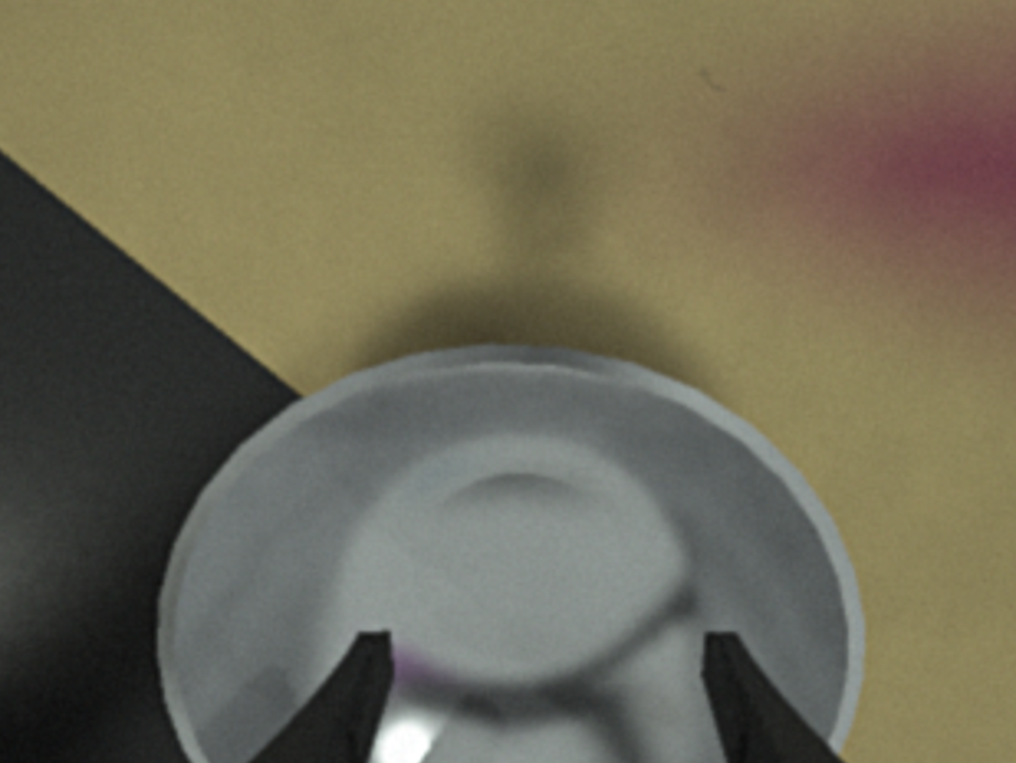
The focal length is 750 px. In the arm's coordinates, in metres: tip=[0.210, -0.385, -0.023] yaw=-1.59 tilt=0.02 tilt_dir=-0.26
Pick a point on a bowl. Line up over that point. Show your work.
Bowl: at (511, 593)
Where the gripper would land: (547, 555)
Error right in the image ≈ -0.009 m
Error up in the image ≈ -0.010 m
Image right, in the arm's axes = (cos(yaw), sin(yaw)) = (cos(-1.59), sin(-1.59)) = (-0.019, -1.000)
Image up, in the arm's axes = (-sin(yaw), cos(yaw)) = (1.000, -0.019)
Move = error right × image right + error up × image up = -0.009 × (-0.019, -1.000) + (-0.010) × (1.000, -0.019) = (-0.010, 0.009) m
New position = tip + move = (0.210, -0.385) + (-0.010, 0.009) = (0.200, -0.376) m
Distance to move = √((-0.010)² + 0.009²) = 0.013 m
Already lined up (within 0.02 m)? 0.013 < 0.02, so yes
